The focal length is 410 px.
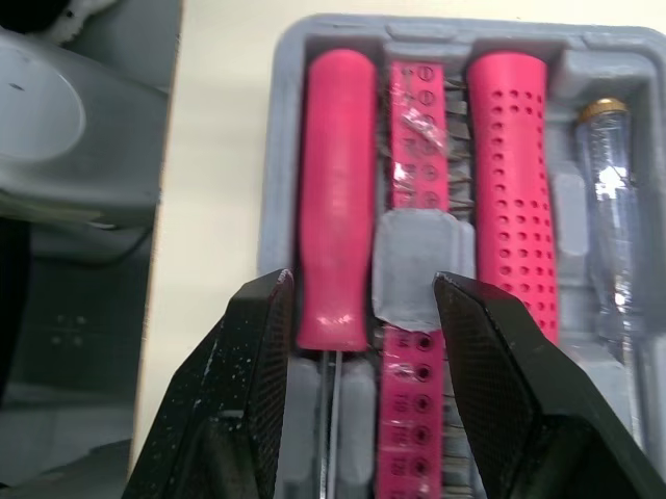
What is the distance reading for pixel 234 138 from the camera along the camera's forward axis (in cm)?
13.8

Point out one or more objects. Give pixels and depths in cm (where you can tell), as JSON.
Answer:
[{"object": "clear screwdriver", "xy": [608, 208]}, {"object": "pink screwdriver", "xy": [336, 197], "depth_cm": 10.9}, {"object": "bit strip", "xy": [420, 134], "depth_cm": 11.9}]

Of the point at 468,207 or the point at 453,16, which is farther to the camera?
the point at 453,16

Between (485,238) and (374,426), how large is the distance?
0.197 feet

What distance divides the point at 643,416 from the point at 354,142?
0.11 meters

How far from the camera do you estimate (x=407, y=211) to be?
0.11 metres

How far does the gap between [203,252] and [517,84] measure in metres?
0.11

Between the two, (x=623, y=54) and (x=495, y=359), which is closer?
(x=495, y=359)

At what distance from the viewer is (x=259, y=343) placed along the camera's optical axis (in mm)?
73

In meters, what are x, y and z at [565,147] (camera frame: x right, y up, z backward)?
(0.075, 0.035, -0.129)

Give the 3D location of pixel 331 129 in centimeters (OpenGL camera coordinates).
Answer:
(0.0, 3.5, -11.2)

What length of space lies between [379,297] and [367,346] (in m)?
0.01

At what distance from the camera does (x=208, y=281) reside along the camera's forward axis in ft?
0.43

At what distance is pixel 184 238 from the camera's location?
0.13m

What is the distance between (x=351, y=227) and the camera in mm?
109

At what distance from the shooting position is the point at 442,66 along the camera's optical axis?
0.12 meters

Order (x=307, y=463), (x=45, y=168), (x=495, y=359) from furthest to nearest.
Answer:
(x=45, y=168)
(x=307, y=463)
(x=495, y=359)

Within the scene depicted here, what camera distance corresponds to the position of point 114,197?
9.47 inches
